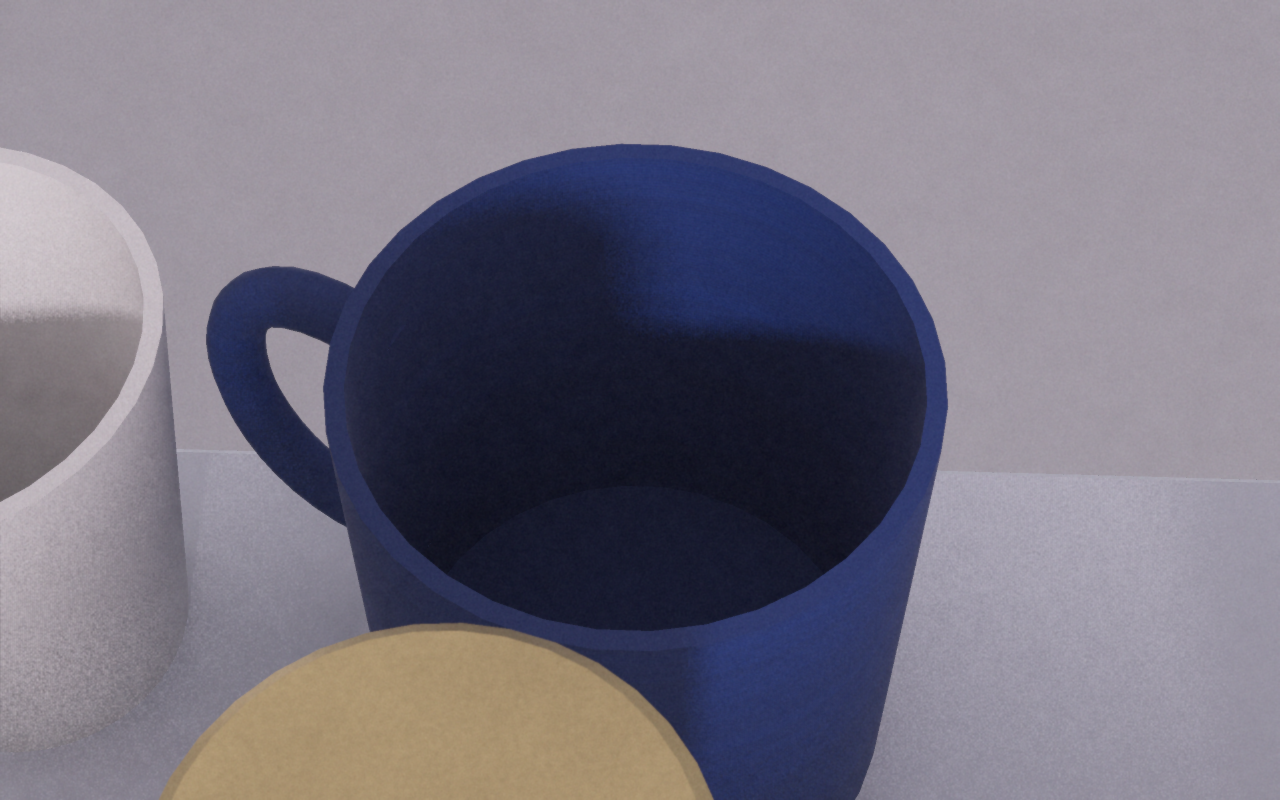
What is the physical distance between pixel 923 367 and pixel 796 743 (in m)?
0.06

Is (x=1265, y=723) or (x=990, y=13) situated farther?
(x=990, y=13)

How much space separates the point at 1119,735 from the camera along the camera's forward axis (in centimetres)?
36.7

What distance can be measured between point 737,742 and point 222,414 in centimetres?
98.7

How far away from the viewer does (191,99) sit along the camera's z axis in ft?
4.58

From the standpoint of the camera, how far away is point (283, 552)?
389 mm

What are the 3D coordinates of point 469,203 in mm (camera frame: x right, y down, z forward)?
(-26, -30, 311)

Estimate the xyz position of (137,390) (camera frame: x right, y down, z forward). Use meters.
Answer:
(-0.075, -0.001, 0.302)

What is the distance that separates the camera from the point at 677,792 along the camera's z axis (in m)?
0.20

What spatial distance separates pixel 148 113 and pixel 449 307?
1121 mm

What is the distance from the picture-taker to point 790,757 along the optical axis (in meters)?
0.31

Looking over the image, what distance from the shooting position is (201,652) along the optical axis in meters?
0.38

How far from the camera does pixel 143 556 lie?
13.14 inches

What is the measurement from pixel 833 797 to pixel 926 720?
0.119ft

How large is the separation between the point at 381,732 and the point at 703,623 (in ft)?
0.58

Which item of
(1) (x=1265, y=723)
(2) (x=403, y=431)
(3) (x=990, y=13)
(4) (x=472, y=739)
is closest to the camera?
(4) (x=472, y=739)

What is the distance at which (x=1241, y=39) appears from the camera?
143.2 centimetres

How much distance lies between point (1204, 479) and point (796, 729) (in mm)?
138

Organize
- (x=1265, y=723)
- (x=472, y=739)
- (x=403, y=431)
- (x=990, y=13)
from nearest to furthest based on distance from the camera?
(x=472, y=739), (x=403, y=431), (x=1265, y=723), (x=990, y=13)

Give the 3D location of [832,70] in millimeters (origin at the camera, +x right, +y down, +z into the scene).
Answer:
(135, -231, 1413)

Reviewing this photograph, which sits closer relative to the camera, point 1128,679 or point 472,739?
point 472,739

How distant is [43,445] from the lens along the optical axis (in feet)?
1.25
